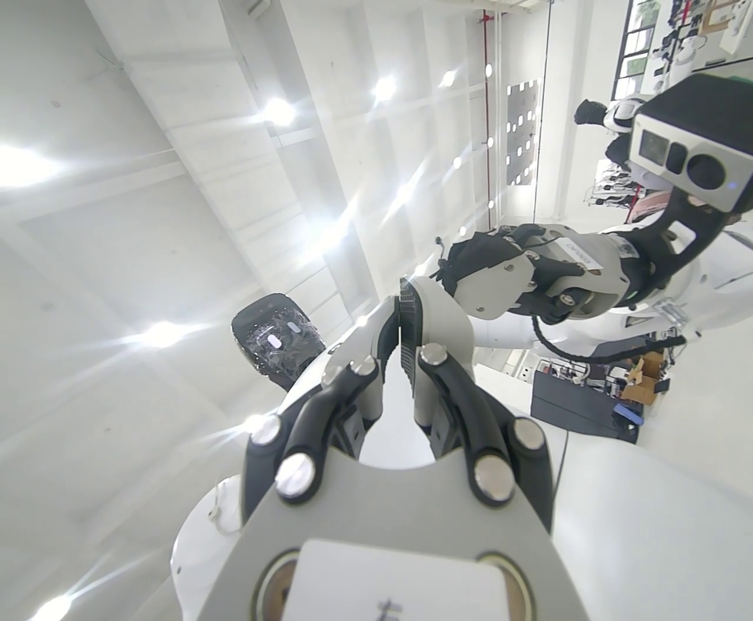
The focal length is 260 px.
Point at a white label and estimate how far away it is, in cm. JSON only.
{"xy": [338, 581], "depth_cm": 4.5}
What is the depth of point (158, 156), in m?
2.735
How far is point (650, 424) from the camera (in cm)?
340.1
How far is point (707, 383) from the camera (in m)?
2.362
